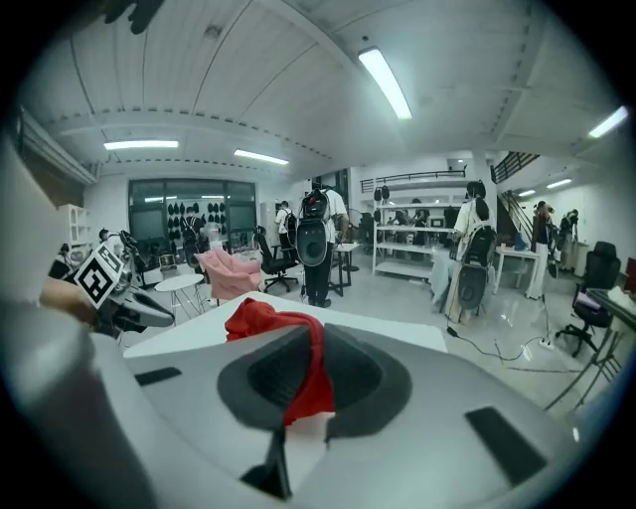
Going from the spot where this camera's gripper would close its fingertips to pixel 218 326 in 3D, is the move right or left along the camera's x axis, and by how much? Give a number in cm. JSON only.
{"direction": "left", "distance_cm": 32.9}

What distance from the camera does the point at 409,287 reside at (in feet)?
7.653

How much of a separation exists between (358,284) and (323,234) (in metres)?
1.501

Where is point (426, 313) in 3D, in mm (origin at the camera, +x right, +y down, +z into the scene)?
(1406, 785, 1579)

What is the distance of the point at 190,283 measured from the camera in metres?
1.110

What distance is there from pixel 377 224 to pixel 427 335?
9.335 feet

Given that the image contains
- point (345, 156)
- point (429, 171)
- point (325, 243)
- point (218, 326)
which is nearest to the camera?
point (218, 326)

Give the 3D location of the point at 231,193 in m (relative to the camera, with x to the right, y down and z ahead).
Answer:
(-2.560, -1.763, 3.966)

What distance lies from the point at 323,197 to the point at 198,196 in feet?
12.476

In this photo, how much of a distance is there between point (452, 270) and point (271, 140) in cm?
353.6

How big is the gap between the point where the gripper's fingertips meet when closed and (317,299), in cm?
184.4

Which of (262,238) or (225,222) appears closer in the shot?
(262,238)

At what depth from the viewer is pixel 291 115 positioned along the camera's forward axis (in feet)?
6.149

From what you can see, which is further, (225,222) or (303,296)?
(225,222)

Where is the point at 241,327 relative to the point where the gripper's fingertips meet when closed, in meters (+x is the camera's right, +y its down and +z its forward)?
(-0.163, 0.119, 0.193)

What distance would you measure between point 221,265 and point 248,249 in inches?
111.98

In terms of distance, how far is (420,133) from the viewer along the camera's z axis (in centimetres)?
210.2

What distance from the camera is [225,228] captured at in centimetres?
394.8

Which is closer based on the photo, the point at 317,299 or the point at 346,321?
the point at 346,321

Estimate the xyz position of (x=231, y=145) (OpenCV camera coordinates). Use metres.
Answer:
(-1.795, -2.240, 2.502)

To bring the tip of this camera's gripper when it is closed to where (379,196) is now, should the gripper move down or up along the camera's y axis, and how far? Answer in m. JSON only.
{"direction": "up", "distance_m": 1.152}

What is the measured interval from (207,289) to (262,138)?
3.002 m

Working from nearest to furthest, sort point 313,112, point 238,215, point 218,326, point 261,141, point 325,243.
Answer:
point 218,326 < point 325,243 < point 313,112 < point 261,141 < point 238,215

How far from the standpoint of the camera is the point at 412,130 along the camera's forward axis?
6.779ft

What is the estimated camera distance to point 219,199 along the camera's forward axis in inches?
146.70

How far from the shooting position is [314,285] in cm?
184.7

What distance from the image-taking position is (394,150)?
2.901m
